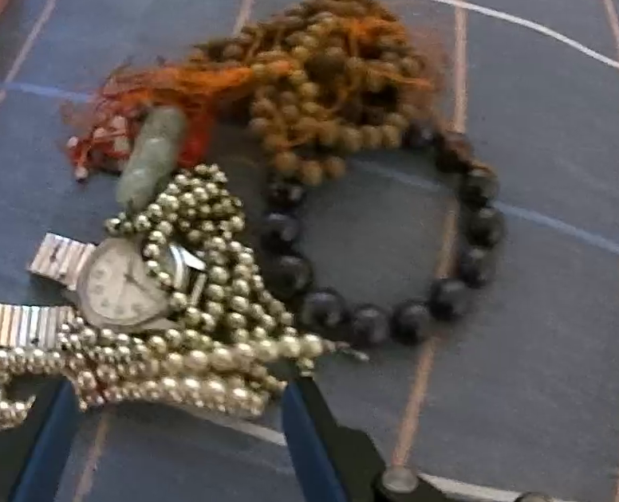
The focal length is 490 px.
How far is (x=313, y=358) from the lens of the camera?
141 millimetres

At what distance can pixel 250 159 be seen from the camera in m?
0.158

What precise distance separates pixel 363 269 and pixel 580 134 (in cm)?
11.2

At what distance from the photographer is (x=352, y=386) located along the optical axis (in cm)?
14.1

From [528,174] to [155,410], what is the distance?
0.151 meters

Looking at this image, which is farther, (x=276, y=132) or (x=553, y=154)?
(x=553, y=154)

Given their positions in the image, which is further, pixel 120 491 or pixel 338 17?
pixel 338 17

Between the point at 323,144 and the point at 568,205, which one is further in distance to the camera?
the point at 568,205

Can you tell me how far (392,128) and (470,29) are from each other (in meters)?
0.083

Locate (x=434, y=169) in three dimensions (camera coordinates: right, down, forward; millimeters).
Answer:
(44, -28, 165)

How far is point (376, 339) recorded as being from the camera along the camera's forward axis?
0.140m

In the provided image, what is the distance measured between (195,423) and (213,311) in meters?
0.034

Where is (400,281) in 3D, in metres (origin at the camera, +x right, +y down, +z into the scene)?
(0.029, 0.009, 0.153)

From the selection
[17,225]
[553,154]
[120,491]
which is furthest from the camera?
[553,154]

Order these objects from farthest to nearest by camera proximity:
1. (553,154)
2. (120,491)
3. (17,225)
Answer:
(553,154), (17,225), (120,491)

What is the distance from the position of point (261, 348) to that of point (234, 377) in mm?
11

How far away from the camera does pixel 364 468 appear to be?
8.1cm

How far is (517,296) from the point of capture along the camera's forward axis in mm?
153

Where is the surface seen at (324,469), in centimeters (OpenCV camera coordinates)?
(0.4, 3.9, 8.2)

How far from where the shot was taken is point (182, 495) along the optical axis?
127mm

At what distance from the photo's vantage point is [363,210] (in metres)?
0.159

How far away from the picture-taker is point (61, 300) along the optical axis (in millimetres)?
141

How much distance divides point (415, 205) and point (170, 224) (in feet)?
0.262
